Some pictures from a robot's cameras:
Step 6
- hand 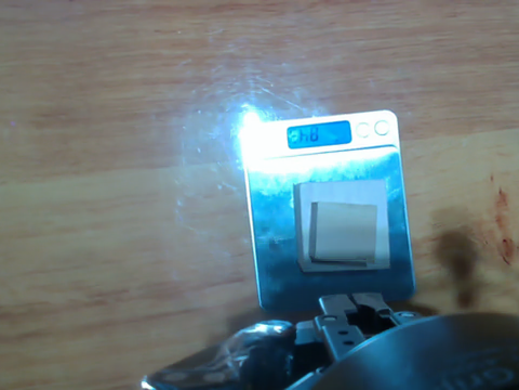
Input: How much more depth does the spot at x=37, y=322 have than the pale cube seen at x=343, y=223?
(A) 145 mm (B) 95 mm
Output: B
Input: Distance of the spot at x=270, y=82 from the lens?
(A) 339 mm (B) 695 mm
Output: A
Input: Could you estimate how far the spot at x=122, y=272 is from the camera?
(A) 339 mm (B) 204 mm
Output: A
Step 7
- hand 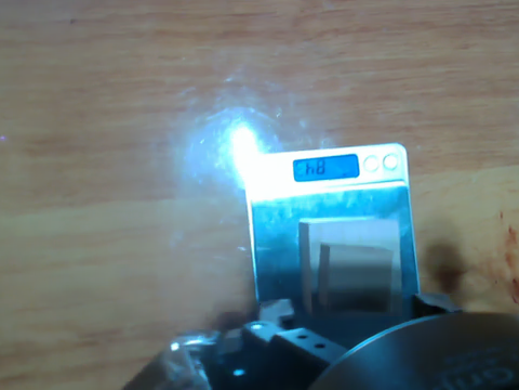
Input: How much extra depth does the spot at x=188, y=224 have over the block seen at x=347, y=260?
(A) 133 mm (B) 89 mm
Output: B
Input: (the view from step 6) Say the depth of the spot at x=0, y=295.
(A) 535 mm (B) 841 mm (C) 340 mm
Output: C
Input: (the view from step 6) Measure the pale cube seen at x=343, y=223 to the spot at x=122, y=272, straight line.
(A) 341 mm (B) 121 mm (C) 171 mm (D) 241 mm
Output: C
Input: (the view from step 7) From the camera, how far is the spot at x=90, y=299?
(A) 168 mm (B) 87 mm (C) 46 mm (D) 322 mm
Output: D
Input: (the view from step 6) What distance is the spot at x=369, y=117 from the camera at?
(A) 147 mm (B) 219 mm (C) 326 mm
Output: C
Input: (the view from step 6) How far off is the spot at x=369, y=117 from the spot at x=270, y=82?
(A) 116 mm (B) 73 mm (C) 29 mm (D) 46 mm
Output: B
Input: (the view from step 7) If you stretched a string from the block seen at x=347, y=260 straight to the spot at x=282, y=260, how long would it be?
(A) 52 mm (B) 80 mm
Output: B
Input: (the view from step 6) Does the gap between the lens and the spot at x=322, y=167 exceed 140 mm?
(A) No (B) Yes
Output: B
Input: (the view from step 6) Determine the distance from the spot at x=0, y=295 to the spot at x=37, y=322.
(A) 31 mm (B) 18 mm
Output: A
